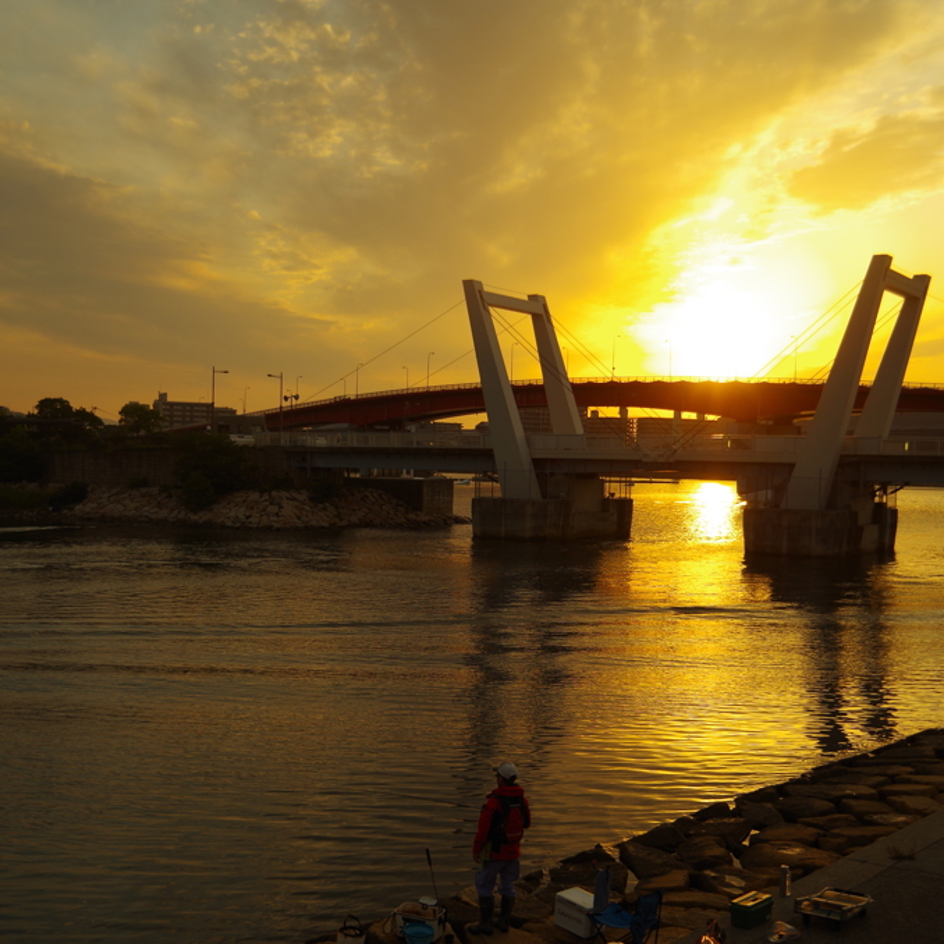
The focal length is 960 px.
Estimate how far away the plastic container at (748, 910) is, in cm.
766.8
